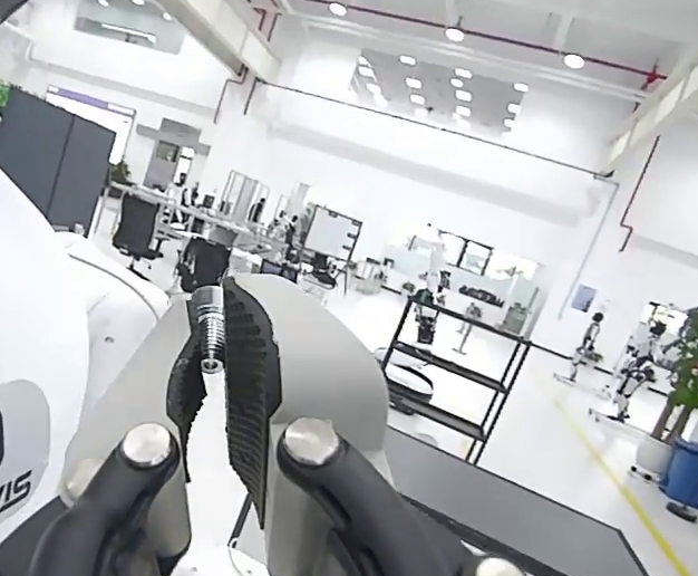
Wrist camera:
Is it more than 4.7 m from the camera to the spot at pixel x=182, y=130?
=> yes
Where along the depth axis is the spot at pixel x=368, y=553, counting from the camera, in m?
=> It's about 0.07 m away.
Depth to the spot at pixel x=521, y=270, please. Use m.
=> Roughly 7.22 m.
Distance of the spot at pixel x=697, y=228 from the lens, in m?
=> 7.04 m from the camera.
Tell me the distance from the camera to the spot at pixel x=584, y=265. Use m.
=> 7.20 m or so.
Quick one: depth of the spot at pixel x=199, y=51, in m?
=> Looks like 6.59 m.
